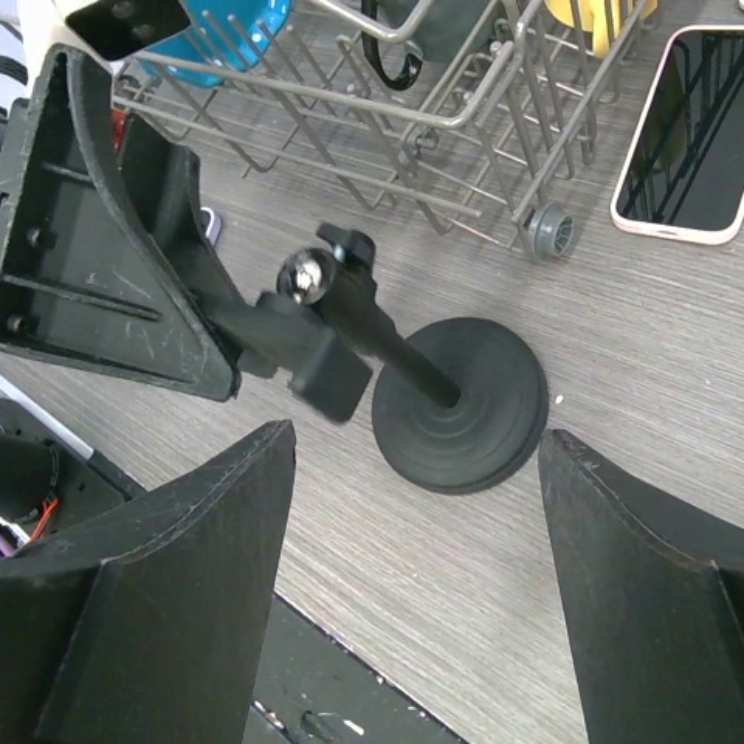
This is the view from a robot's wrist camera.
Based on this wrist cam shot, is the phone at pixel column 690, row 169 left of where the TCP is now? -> No.
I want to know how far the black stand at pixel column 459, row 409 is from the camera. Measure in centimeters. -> 36.1 cm.
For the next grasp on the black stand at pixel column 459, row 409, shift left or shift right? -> Right.
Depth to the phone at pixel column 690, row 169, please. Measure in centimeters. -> 36.6 cm.
